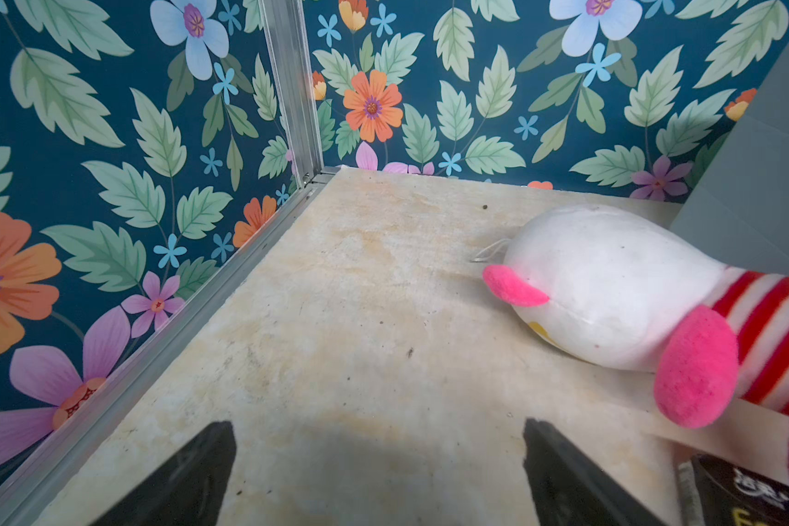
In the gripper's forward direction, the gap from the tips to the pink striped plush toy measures 7.3 cm.
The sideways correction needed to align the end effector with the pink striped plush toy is 12.3 cm right.
